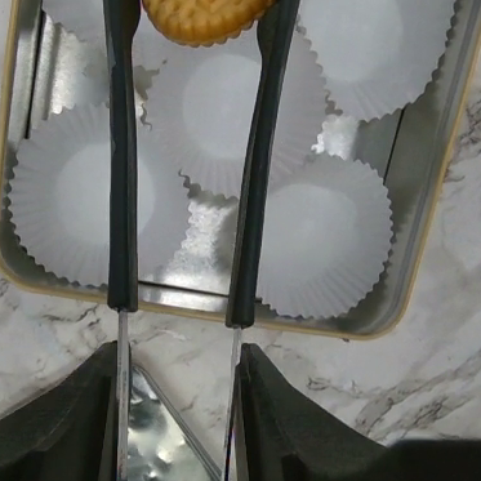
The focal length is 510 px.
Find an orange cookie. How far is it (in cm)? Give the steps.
Position in the image: (197, 9)
Opposite edges: (146, 9), (266, 9)
Apparent span = 266 − 146 = 120 px
Actual span ≈ 3.1 cm
Distance = focal length × actual span / apparent span = 510 × 3.1 / 120 = 13.2 cm
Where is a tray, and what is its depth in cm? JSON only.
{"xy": [54, 71], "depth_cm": 23.8}
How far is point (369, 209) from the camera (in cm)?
25.3
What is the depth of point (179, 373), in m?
0.282
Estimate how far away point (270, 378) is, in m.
0.110
